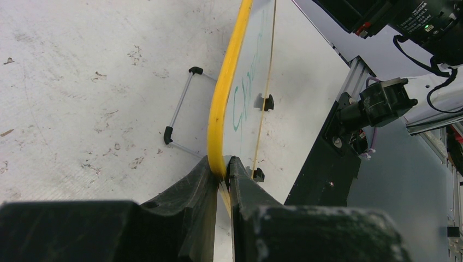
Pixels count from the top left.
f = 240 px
Is the board seen at (229, 111) at a distance of less than 10 cm from the tips of the gripper fingers? True or false?
True.
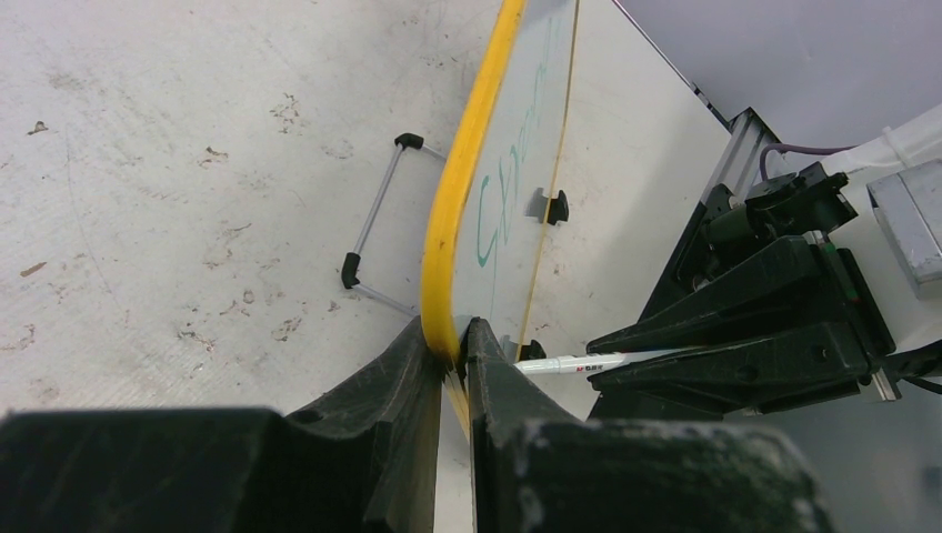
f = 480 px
Is the board seen at (472, 189) at a distance of less than 2 cm from the tips of the gripper fingers? True or false?
False.
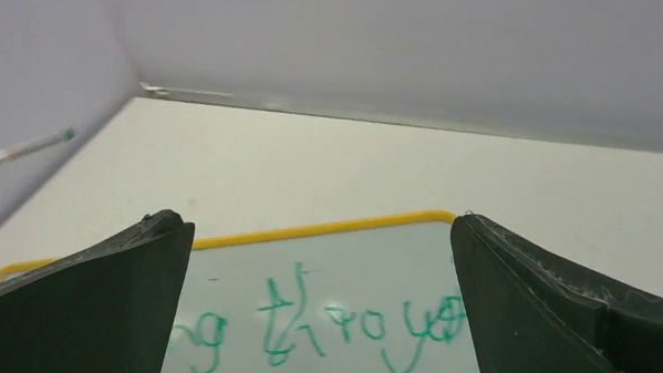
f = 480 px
Is the whiteboard seen at (307, 346) at a distance of less than 40 cm from the tips of the gripper fingers? True or false?
True.
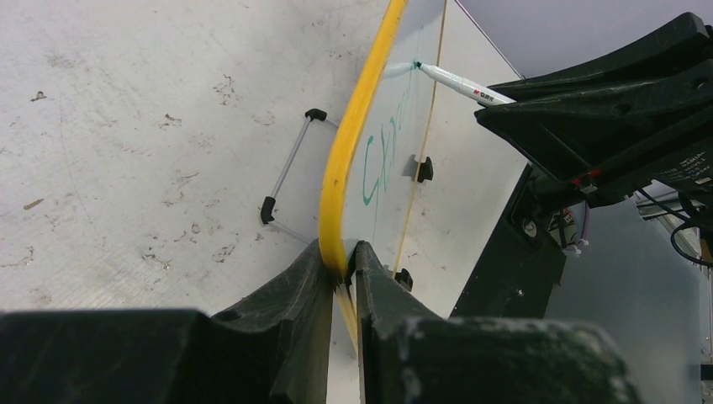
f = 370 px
Is the white marker seen at (476, 92) at a distance of less than 20 cm from the tips of the gripper fingers? True or false?
True.
